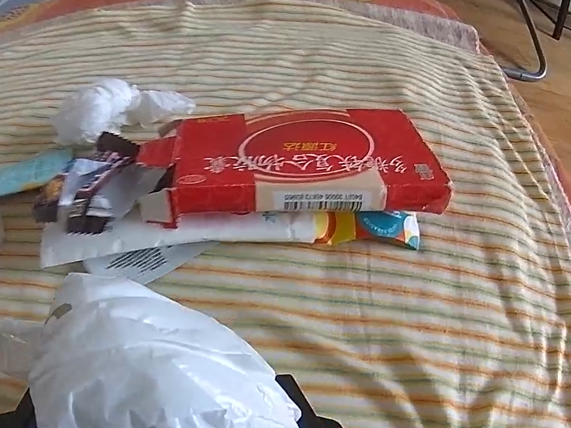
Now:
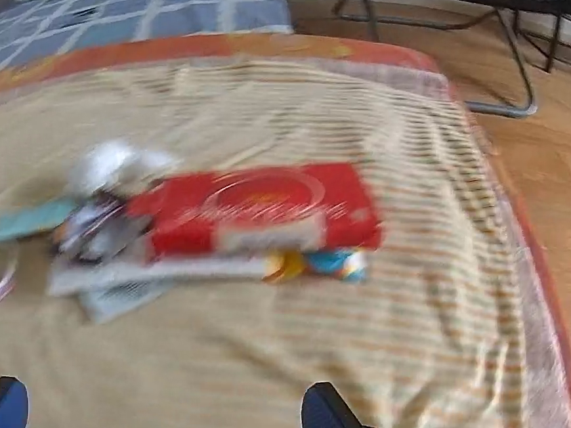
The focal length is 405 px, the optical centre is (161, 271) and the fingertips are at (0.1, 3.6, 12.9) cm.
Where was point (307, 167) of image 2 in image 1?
[352, 112]
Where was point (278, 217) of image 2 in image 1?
[326, 171]
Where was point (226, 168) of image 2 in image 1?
[252, 111]
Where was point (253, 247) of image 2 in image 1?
[297, 207]
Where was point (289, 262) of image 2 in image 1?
[336, 226]
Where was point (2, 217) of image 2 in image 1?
out of view
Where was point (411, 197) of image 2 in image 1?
[463, 154]
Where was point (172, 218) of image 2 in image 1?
[193, 170]
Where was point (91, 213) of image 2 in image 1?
[90, 165]
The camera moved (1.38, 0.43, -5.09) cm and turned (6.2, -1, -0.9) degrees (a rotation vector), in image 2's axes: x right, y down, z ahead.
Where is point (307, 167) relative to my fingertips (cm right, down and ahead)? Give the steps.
In image 1: (352, 112)
Lens distortion: too large to triangulate
Estimated depth ≈ 25.8 cm
Right of the camera ≈ 10.0 cm
Down from the camera ≈ -7.2 cm
Offset = (right, down, depth) - fingertips = (10.0, -7.2, 25.8) - (0.1, 3.6, 12.9) = (9.9, -10.8, 12.9) cm
Would the fingertips close on that exact spot? no
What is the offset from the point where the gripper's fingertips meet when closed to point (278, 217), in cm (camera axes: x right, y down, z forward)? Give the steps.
In image 1: (326, 171)
Lens distortion: too large to triangulate
Estimated depth ≈ 22.2 cm
Right of the camera ≈ 6.6 cm
Down from the camera ≈ -3.1 cm
Offset = (right, down, depth) - fingertips = (6.6, -3.1, 22.2) - (0.1, 3.6, 12.9) = (6.5, -6.7, 9.3) cm
Would the fingertips close on that exact spot? no
